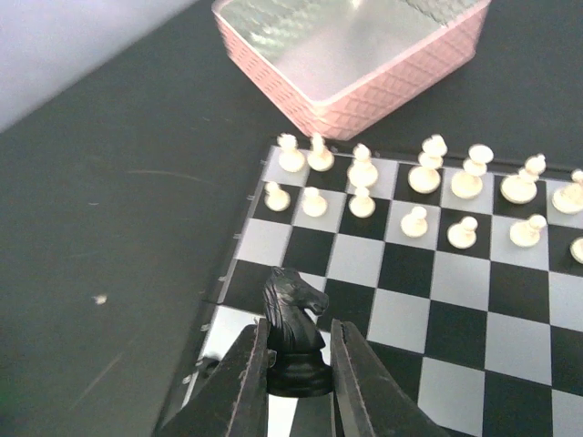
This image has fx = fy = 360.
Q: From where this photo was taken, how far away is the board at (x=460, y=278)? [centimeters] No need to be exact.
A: Its depth is about 21 centimeters.
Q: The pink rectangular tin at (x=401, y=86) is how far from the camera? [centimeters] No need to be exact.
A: I'd estimate 28 centimeters.
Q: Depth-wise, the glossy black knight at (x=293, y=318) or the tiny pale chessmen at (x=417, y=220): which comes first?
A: The glossy black knight is the nearer one.
